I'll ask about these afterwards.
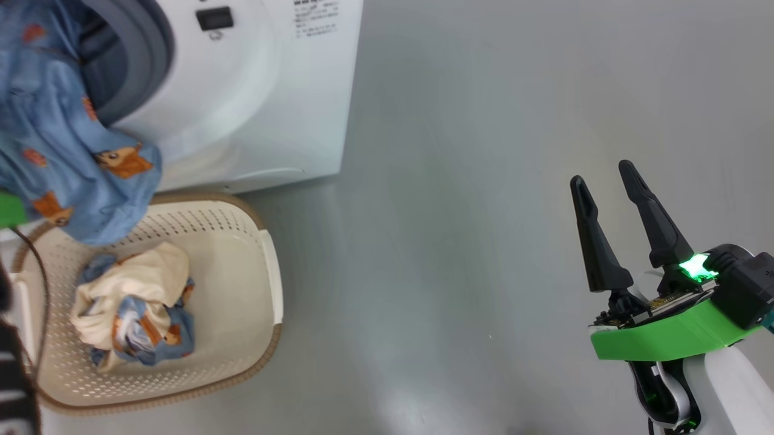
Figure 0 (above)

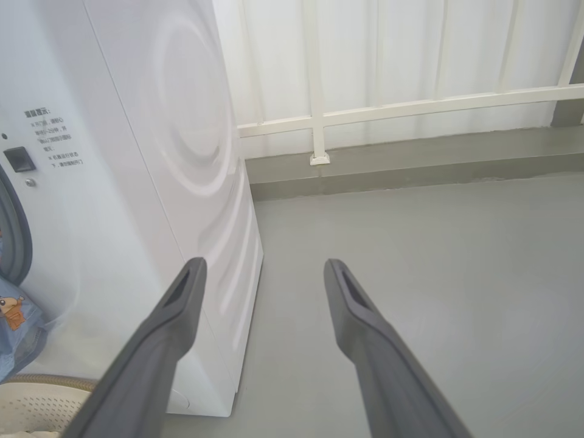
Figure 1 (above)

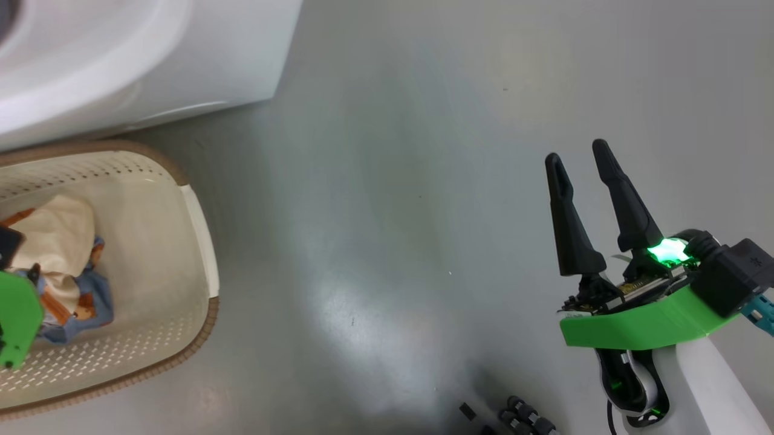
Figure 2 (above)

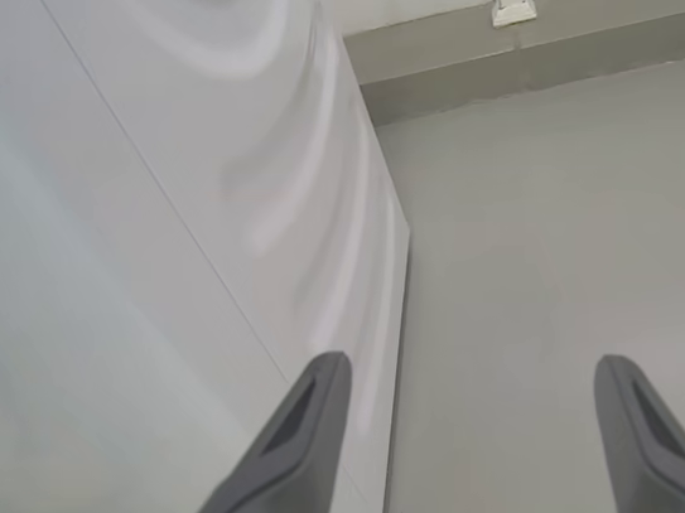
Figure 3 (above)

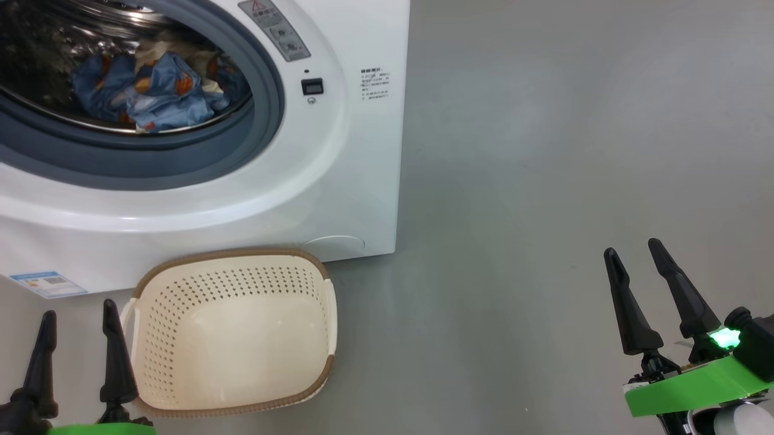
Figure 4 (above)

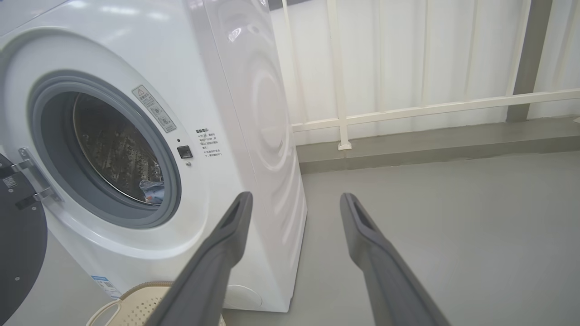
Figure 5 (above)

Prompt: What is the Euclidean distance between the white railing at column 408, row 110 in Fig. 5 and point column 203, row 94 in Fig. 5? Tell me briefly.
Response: About 115.2 cm apart.

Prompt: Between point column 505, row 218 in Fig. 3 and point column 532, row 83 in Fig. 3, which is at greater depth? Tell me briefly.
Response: Point column 532, row 83 in Fig. 3.

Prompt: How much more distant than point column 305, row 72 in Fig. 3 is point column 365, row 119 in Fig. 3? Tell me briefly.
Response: Around 16.3 cm, I think.

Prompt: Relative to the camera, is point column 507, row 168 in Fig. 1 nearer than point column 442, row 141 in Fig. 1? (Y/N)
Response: Y

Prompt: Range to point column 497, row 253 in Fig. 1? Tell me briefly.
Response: That's 77.4 cm.

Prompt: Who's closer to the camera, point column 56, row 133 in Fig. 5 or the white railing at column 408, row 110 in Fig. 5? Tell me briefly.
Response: Pretty sure it's point column 56, row 133 in Fig. 5.

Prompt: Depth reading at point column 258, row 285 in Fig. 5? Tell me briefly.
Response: I'd say 52.0 cm.

